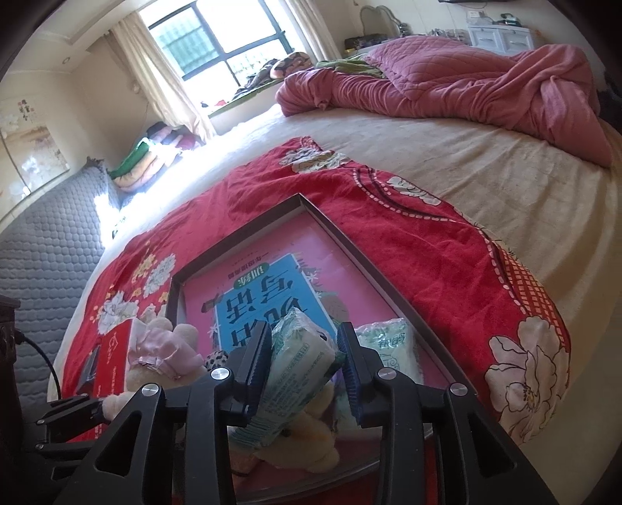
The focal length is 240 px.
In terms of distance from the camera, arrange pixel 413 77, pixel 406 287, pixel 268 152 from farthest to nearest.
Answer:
pixel 268 152
pixel 413 77
pixel 406 287

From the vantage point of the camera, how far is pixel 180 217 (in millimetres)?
574

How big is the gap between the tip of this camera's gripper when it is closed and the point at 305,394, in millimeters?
42

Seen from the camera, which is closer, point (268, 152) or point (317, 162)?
point (317, 162)

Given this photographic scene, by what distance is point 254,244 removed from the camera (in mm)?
327

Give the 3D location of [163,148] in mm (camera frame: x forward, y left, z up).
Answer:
(1560, 1187, 980)

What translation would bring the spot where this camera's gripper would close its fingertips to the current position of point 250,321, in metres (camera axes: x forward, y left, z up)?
(0.109, 0.059, -0.021)

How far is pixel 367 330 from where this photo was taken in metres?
0.16

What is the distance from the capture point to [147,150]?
1420 millimetres

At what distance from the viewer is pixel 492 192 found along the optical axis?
21.5 centimetres

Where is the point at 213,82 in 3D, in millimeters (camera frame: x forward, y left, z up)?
(2458, 1305, 2578)

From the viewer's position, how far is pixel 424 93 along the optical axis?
0.39 metres

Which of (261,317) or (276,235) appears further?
(276,235)

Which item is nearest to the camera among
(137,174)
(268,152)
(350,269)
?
(350,269)

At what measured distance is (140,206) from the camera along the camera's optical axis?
113.5 cm

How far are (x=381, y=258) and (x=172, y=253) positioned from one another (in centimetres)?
43.6

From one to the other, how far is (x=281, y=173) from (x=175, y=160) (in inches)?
66.36

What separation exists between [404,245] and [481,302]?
0.315ft

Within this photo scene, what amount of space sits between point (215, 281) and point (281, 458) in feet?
0.80

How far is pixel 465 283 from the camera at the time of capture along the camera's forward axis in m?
0.17

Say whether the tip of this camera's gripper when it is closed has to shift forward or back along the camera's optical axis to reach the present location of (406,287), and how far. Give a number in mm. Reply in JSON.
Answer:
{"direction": "forward", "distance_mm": 61}

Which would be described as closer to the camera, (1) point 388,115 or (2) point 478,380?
(2) point 478,380

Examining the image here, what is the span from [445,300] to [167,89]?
2.90 metres

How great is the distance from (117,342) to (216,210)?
37.3cm

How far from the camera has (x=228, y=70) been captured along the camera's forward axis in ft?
7.94

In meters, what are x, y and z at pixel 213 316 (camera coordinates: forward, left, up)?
(0.269, 0.111, -0.060)

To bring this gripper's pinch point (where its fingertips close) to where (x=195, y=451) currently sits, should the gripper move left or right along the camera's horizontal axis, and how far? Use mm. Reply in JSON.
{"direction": "left", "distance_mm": 29}
